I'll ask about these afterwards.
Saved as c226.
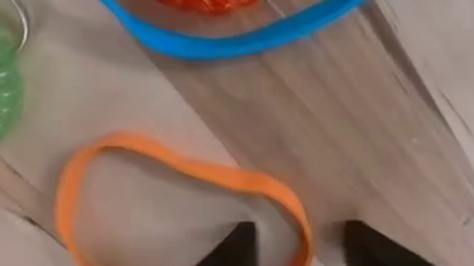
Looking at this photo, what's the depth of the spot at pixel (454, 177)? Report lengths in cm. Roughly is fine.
8 cm

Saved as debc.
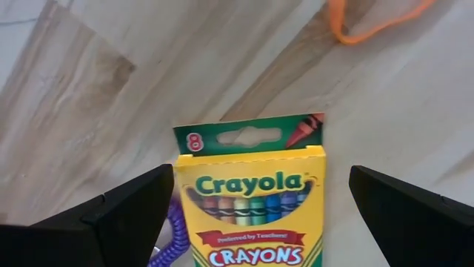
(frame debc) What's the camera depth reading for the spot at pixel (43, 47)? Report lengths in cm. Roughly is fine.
11 cm

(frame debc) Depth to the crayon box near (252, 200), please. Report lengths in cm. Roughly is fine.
12 cm

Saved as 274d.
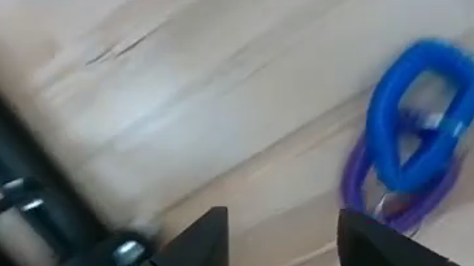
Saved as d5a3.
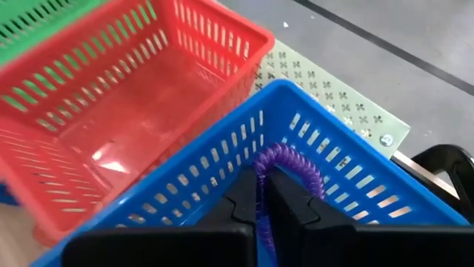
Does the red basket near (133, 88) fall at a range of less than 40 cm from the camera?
Yes

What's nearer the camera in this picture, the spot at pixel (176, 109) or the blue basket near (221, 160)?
The blue basket near (221, 160)

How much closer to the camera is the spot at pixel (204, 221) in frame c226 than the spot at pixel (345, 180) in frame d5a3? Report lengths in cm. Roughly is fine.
4 cm

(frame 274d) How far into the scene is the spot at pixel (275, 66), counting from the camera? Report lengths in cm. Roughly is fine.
17 cm

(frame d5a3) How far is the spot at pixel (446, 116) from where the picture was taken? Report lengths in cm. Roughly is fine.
119 cm

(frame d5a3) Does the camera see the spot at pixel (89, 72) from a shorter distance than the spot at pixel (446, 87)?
Yes

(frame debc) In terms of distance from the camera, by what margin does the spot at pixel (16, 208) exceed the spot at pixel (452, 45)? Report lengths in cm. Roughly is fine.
4 cm

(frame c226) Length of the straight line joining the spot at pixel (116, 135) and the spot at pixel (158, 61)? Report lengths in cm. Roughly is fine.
2 cm

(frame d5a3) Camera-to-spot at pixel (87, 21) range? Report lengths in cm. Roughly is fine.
16 cm

